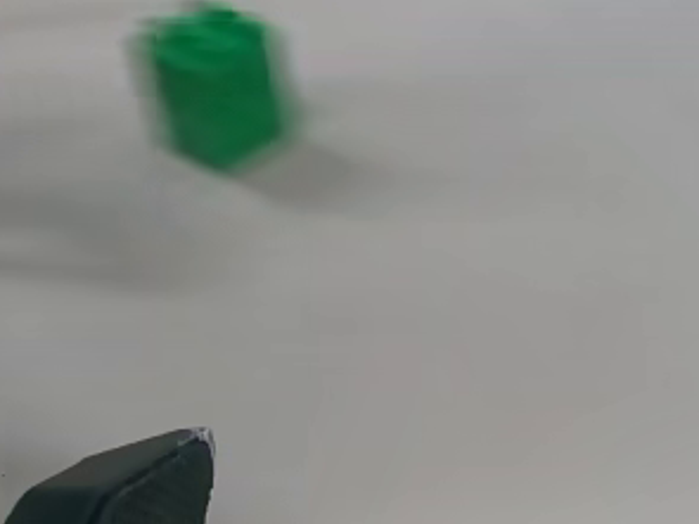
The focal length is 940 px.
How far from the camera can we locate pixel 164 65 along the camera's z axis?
28.5cm

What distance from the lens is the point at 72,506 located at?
0.247ft

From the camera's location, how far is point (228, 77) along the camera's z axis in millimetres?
287

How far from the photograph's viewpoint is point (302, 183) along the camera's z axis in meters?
0.287

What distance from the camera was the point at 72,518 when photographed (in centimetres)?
7.3

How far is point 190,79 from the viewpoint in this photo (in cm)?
28.1

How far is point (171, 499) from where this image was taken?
88mm

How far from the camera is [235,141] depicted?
29.5 centimetres
